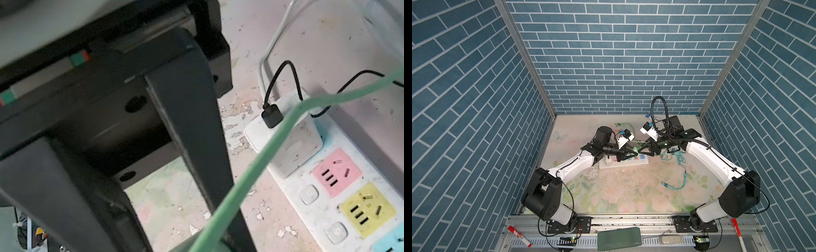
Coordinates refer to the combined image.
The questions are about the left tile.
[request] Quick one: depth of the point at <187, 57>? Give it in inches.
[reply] 4.5in from the camera.
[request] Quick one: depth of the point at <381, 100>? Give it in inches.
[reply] 13.3in from the camera.
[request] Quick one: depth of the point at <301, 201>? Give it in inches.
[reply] 11.9in from the camera.
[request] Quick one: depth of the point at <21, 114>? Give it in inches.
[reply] 4.4in from the camera.
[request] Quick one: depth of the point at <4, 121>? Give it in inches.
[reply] 4.4in from the camera.
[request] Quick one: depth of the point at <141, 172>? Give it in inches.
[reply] 6.3in from the camera.
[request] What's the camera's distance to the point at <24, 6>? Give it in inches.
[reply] Maybe 2.6in.
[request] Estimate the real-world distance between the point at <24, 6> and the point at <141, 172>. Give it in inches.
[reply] Approximately 4.1in.
